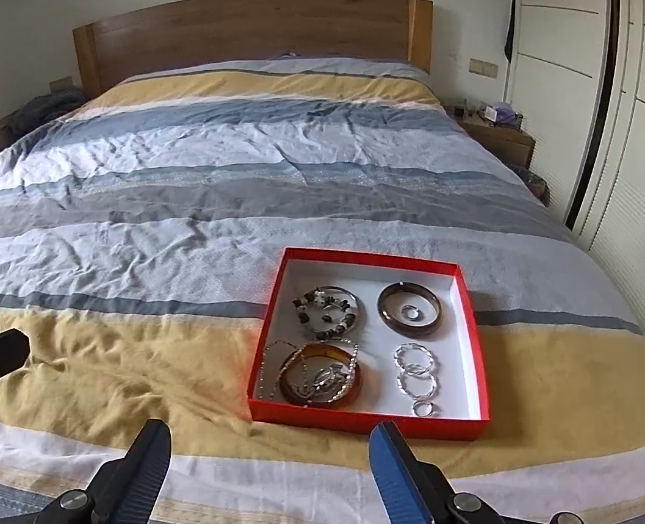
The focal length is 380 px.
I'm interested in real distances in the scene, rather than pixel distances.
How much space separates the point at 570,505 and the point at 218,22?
2094mm

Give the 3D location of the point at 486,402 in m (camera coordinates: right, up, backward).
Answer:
(0.143, -0.111, -0.281)

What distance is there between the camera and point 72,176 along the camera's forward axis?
2.458ft

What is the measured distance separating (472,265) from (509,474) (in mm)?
288

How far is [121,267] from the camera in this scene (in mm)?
463

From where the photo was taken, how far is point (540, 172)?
161.0 cm

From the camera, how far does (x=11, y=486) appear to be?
0.637ft

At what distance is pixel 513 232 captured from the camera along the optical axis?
57.4cm

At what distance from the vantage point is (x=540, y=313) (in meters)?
0.417

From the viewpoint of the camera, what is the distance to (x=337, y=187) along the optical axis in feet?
2.166

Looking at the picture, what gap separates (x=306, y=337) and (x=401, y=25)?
185.0 centimetres

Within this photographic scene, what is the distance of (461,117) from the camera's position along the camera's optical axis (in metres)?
1.694

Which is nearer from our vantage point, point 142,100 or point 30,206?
point 30,206

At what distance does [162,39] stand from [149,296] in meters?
1.807

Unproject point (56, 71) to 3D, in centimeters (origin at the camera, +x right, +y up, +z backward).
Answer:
(-148.9, 124.1, -162.3)

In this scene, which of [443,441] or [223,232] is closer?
[443,441]

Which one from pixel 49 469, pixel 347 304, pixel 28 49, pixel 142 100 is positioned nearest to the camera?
pixel 49 469

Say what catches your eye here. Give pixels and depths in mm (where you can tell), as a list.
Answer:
- bed [152, 219]: 557 mm
- beaded bracelet [312, 302]
- nightstand [500, 143]: 1647 mm
- wooden headboard [255, 36]: 1636 mm
- amber bangle [323, 396]
- dark brown bangle [387, 305]
